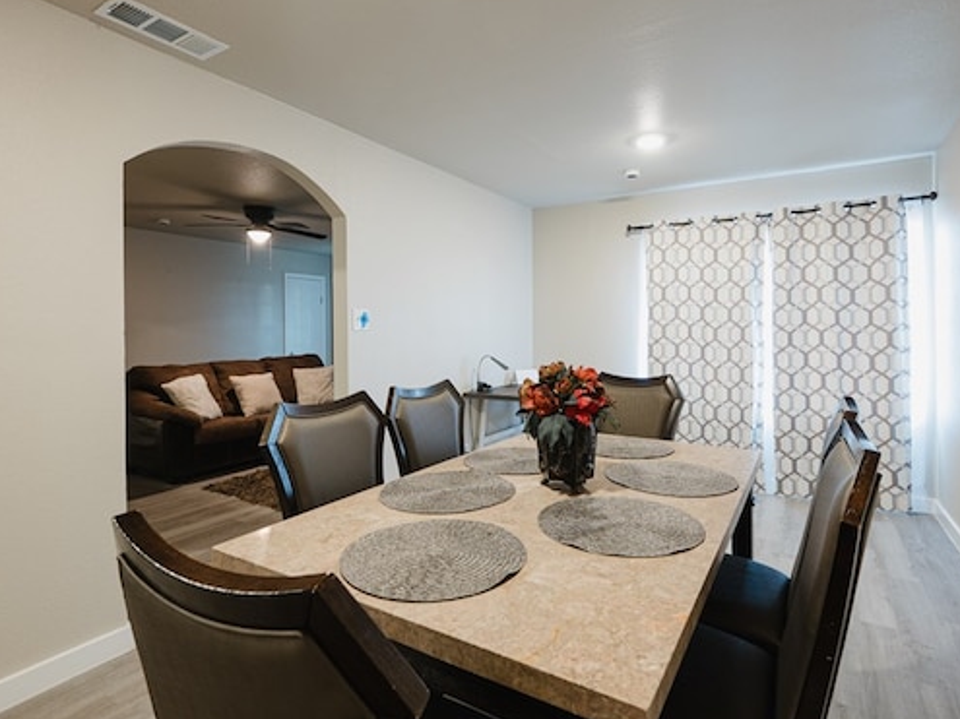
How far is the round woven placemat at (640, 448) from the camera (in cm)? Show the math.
Edges: (596, 444), (674, 451)
Actual span ≈ 30.7 cm
Span in pixels = √((674 − 596)² + (451 − 444)²) = 78 px
Focal length ≈ 550 px
Depth = focal length × actual span / span in pixels = 550 × 30.7 / 78 = 216.5 cm
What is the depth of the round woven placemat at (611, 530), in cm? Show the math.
Edges: (538, 518), (704, 534)
Actual span ≈ 39.4 cm
Span in pixels = √((704 − 538)² + (534 − 518)²) = 167 px
Depth = focal length × actual span / span in pixels = 550 × 39.4 / 167 = 129.8 cm
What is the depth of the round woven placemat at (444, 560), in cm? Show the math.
Edges: (339, 575), (524, 547)
Actual span ≈ 38.2 cm
Span in pixels = √((524 − 339)² + (575 − 547)²) = 187 px
Depth = focal length × actual span / span in pixels = 550 × 38.2 / 187 = 112.4 cm
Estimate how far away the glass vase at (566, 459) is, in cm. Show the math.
Edges: (566, 419), (566, 489)
Actual span ≈ 20.5 cm
Span in pixels = 489 − 419 = 70 px
Depth = focal length × actual span / span in pixels = 550 × 20.5 / 70 = 161.1 cm
